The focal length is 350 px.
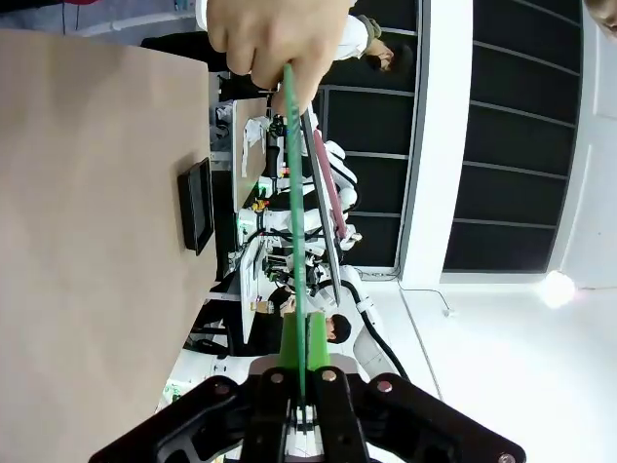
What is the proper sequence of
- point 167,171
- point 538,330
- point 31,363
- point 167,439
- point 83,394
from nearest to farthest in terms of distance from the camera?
point 167,439 < point 31,363 < point 83,394 < point 167,171 < point 538,330

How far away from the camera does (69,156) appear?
0.315 metres

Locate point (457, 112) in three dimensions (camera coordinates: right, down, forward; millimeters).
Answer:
(1979, -1584, 4233)

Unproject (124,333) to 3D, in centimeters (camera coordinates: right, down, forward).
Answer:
(-26.6, 14.7, 44.7)

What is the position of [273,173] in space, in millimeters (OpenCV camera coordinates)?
(-299, -492, 2984)

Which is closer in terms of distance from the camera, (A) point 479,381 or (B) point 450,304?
(A) point 479,381

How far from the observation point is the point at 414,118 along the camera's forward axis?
177.32 inches

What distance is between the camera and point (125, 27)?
1.644m

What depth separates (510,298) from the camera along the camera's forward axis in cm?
492.1

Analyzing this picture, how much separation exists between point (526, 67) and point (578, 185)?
6.744ft

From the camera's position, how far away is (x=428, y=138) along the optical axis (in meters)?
4.387

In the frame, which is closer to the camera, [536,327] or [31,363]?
[31,363]

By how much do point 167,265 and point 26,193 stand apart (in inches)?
15.12

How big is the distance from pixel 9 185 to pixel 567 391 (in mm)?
4846

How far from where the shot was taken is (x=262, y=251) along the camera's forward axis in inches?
104.45

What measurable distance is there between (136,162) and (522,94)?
5.437 metres

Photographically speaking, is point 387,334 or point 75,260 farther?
point 387,334

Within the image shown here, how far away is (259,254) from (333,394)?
8.139ft

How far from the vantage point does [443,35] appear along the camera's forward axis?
381.6 centimetres

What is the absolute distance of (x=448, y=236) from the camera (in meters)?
4.967

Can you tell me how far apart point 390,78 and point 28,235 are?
476.1cm

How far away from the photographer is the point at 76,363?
1.060 feet

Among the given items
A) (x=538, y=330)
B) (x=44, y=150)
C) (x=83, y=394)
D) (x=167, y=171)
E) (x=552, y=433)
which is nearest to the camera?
(x=44, y=150)
